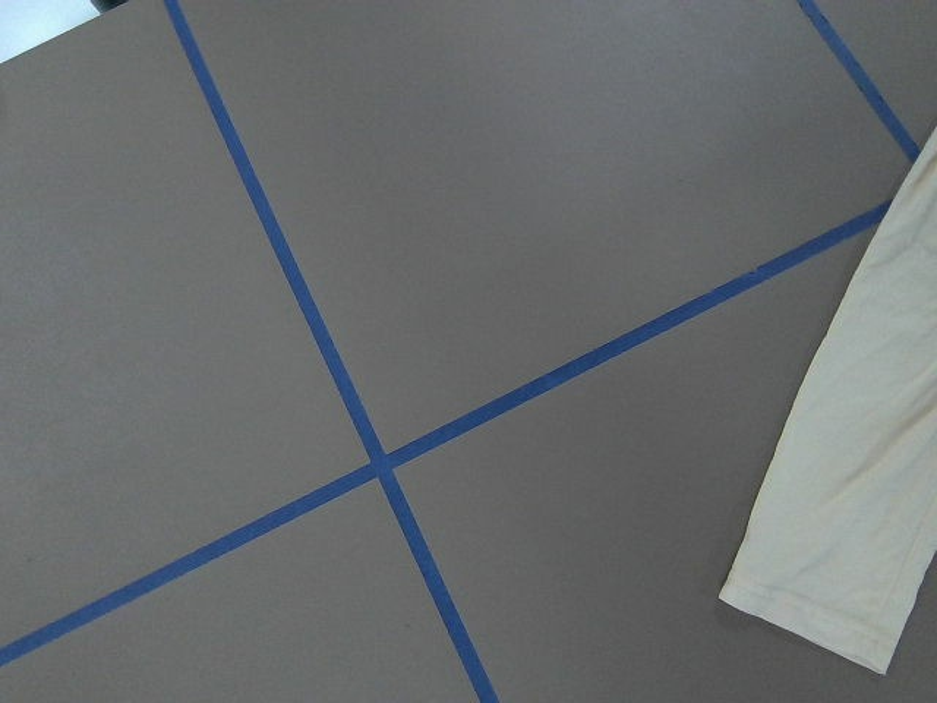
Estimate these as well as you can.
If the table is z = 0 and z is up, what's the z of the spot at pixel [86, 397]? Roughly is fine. 0 millimeters
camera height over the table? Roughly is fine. 427 millimeters
